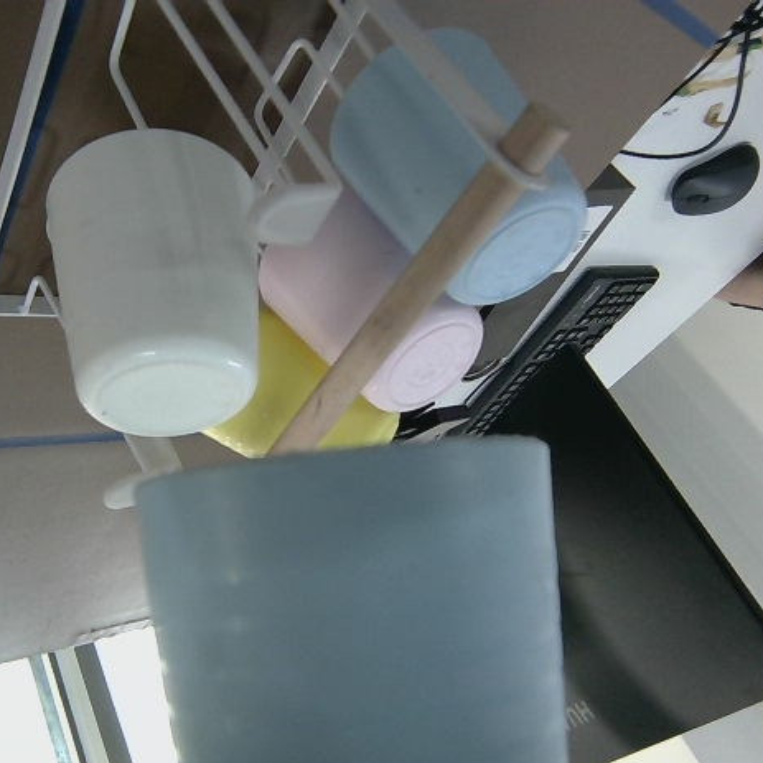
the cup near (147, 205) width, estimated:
6.2 centimeters.
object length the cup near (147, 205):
10.0 centimeters.
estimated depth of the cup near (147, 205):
23.6 centimeters.
